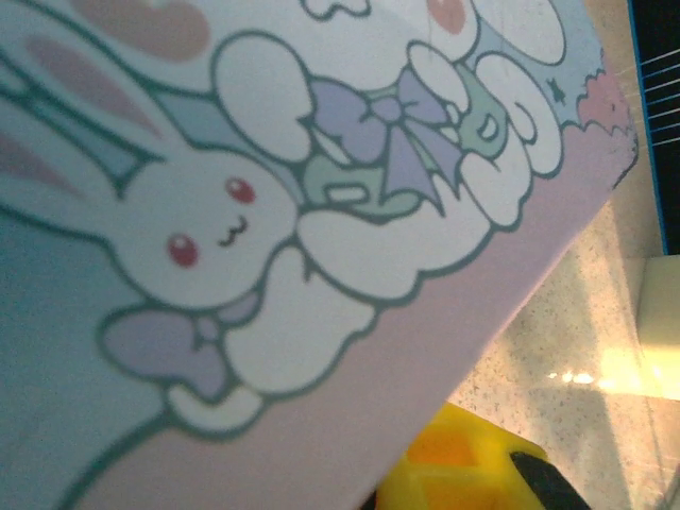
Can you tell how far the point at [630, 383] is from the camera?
36.3 cm

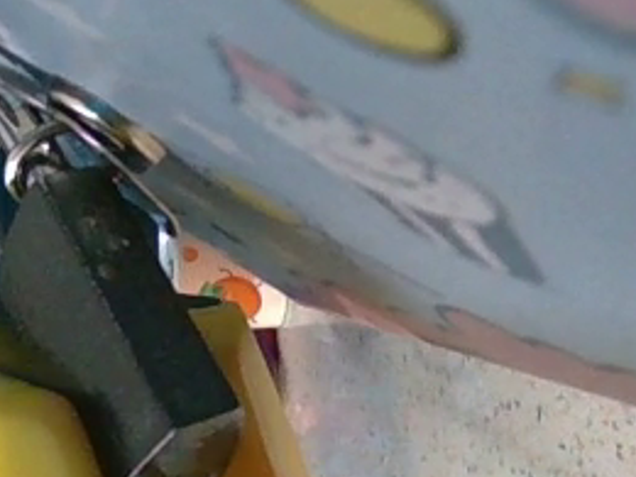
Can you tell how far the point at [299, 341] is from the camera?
49.1 cm

